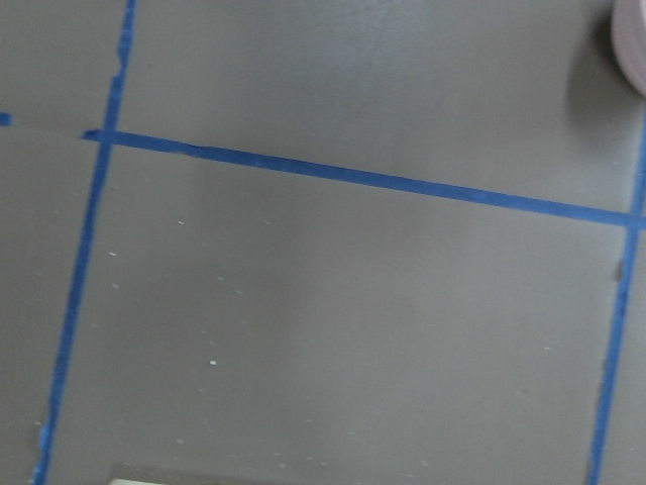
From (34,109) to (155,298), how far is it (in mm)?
166

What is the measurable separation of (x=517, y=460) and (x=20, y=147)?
43.7 centimetres

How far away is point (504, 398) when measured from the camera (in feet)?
1.150

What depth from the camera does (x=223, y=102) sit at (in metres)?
0.349

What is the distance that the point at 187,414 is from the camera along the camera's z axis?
0.344 m

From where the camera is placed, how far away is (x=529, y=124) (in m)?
0.355

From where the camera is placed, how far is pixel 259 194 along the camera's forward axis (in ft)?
1.143

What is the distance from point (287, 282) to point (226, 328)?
0.056 metres

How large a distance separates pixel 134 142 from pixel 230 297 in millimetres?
135

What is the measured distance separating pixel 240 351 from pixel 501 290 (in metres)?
0.200

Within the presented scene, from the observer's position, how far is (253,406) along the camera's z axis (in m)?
0.345

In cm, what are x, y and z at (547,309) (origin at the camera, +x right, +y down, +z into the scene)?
(16.9, 5.2, 35.2)

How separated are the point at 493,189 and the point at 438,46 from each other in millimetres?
116

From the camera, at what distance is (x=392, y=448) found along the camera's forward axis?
0.347m

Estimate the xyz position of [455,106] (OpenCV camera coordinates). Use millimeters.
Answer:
(99, -102, 353)

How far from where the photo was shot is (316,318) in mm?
348

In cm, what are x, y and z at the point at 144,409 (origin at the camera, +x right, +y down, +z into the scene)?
(-13.2, 12.4, 34.3)

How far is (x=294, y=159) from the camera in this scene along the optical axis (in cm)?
34.9
